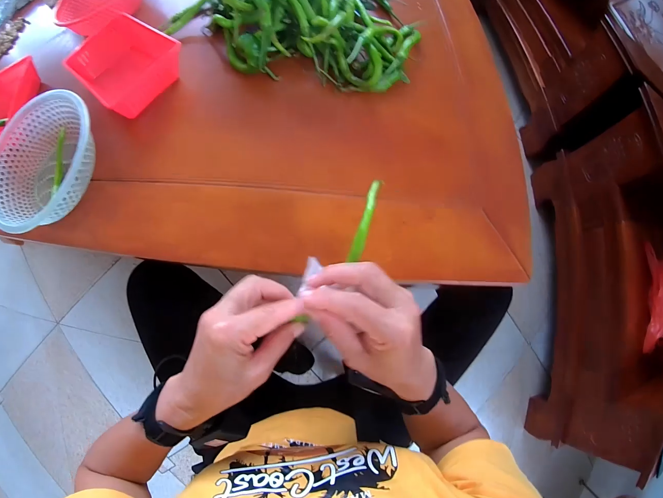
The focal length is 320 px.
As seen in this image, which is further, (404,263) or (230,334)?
(404,263)

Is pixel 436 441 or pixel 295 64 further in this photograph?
pixel 295 64

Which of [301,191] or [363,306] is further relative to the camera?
[301,191]

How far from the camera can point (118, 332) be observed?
0.816 metres

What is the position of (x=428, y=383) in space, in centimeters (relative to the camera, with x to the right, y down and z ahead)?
(9.3, 12.3, 26.6)

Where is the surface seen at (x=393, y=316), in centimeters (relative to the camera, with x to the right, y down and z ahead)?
(4.4, 4.7, 21.5)

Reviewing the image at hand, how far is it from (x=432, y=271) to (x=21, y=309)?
1296 millimetres

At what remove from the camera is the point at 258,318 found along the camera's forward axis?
0.220 m

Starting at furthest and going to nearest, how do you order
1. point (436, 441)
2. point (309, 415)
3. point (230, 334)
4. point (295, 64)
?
point (309, 415) > point (295, 64) > point (436, 441) > point (230, 334)

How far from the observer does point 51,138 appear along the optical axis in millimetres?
292

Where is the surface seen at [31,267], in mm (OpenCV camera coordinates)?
(-1002, 86, 717)

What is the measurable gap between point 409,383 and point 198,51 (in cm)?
45.8

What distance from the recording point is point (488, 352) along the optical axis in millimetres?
941

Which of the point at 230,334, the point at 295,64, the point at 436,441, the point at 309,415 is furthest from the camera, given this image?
the point at 309,415

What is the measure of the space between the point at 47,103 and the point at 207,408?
0.405 metres

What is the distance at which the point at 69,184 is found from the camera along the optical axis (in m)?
0.244

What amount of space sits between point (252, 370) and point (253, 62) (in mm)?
319

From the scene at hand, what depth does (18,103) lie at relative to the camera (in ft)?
0.808

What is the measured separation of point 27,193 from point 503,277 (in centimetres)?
63.1

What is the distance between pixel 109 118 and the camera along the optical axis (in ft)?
1.052

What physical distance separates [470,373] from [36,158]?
121.7 centimetres

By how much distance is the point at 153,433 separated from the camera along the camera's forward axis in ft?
0.675

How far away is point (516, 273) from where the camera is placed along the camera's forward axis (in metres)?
0.358
